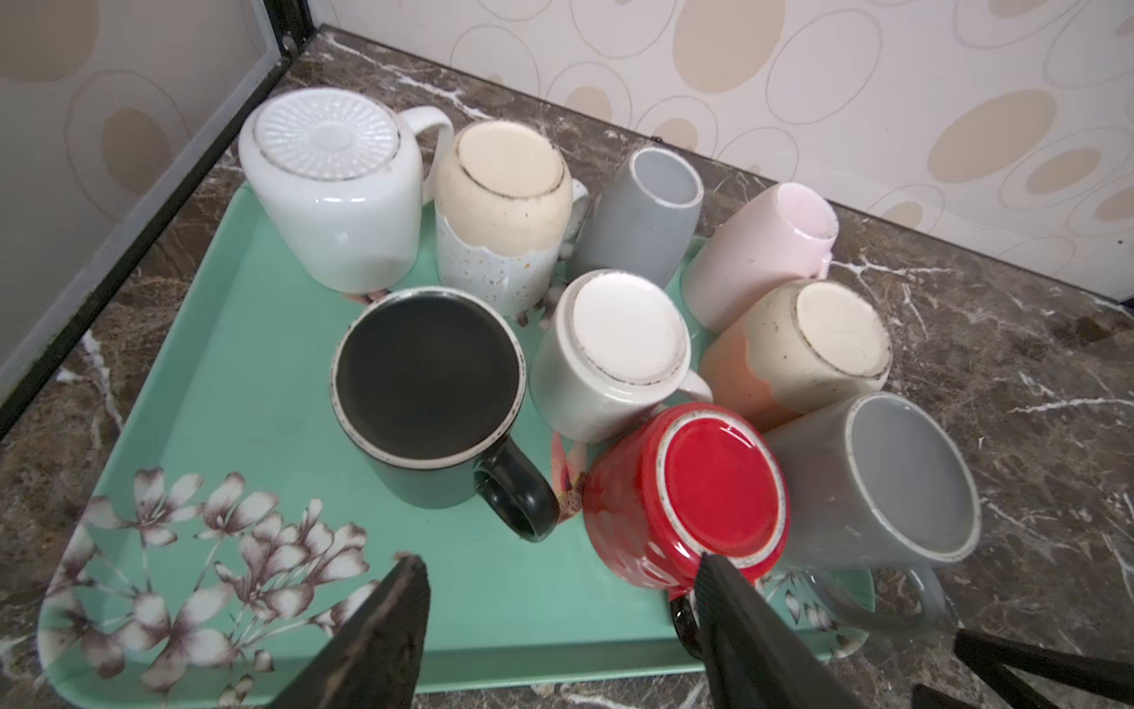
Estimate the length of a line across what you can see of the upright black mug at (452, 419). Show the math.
Actual span ≈ 6.6 cm
Endpoints: (354, 442), (520, 404)
Span in the image = √((520 − 354)² + (442 − 404)²) = 170 px
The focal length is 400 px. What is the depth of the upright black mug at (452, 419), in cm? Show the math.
Depth = focal length × actual span ÷ span in the image = 400 × 6.6 ÷ 170 = 15.5 cm
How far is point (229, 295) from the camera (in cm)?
25.5
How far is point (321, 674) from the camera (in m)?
0.062
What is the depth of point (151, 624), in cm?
18.6
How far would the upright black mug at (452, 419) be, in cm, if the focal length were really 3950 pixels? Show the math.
Depth = focal length × actual span ÷ span in the image = 3950 × 6.6 ÷ 170 = 153.4 cm
